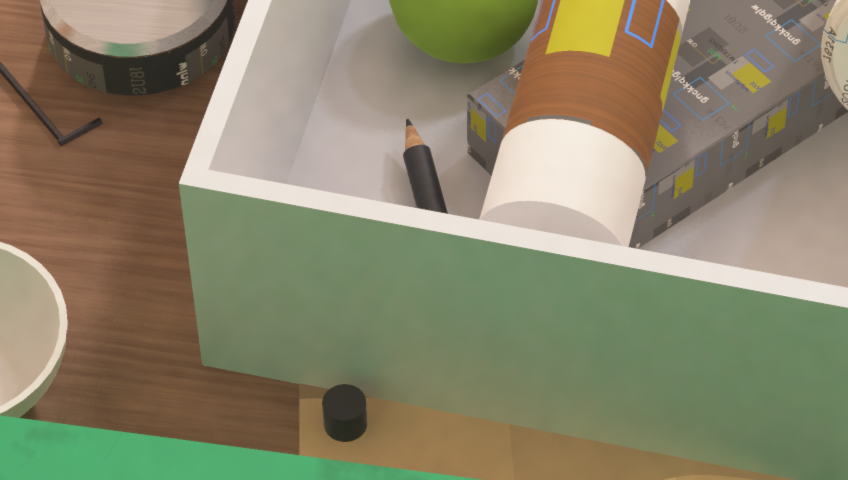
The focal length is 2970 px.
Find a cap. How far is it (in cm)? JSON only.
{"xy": [344, 413], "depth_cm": 119.0}
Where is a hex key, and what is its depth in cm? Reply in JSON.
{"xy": [42, 115], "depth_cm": 130.6}
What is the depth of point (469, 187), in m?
1.28
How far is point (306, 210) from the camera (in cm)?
112.5
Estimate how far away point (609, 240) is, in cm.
116.2
